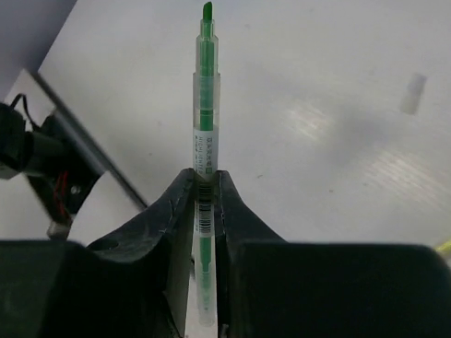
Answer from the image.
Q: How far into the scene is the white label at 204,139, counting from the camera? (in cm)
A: 13.4
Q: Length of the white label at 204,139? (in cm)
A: 1.8
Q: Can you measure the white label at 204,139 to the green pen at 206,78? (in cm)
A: 2.3
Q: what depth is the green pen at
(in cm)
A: 12.7
